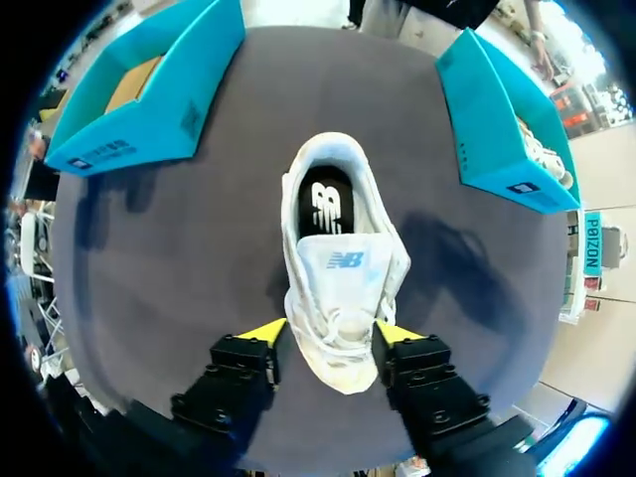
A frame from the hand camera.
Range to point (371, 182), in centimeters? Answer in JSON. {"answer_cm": 17.3}
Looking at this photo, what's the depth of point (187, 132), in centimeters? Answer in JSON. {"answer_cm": 18.9}
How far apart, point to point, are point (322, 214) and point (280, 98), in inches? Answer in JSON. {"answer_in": 7.7}
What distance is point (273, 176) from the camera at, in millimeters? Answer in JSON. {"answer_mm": 246}
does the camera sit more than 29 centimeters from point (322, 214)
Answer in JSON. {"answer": false}
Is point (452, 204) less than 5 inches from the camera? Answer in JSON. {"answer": false}
